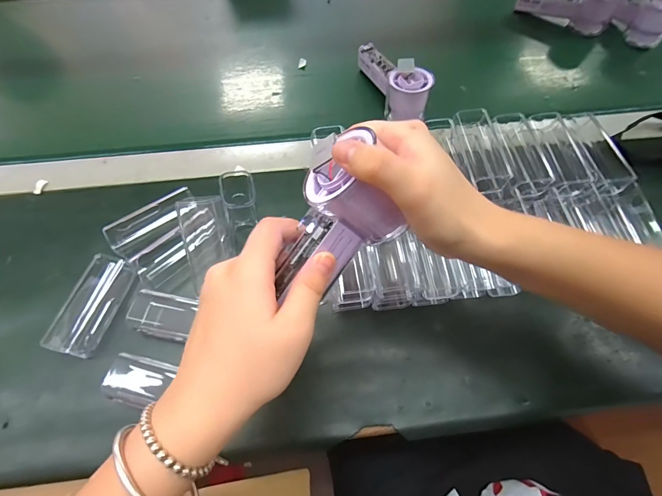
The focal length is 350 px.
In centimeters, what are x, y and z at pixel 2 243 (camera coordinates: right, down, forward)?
(-36.8, -0.5, 39.5)

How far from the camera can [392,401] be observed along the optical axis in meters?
0.328

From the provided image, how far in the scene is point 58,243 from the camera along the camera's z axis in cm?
40.2

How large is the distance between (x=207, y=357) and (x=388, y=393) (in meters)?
0.200

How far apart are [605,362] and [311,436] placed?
0.960 feet

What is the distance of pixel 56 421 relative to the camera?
316 millimetres

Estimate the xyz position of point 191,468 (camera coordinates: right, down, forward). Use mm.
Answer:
(-69, 109, 174)

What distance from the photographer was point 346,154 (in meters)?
0.186

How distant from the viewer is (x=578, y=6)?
0.555 m

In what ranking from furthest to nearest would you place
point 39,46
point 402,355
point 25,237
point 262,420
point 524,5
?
point 39,46, point 524,5, point 25,237, point 402,355, point 262,420

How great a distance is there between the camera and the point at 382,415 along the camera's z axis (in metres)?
0.324

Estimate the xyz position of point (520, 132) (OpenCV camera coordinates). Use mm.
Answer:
(228, -138, 421)

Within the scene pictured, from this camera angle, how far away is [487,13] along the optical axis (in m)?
0.694

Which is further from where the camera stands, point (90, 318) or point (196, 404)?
point (90, 318)

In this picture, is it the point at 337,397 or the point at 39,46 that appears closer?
the point at 337,397

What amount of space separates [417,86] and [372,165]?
1.050 feet

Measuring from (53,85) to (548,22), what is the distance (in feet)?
5.264

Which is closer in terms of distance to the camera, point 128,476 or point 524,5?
point 128,476

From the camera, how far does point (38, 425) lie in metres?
0.316

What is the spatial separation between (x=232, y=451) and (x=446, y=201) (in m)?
0.259

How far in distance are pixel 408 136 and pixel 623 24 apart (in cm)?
64.8

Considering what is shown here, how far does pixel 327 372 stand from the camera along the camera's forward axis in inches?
13.35

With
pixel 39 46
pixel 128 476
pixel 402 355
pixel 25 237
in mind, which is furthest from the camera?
pixel 39 46
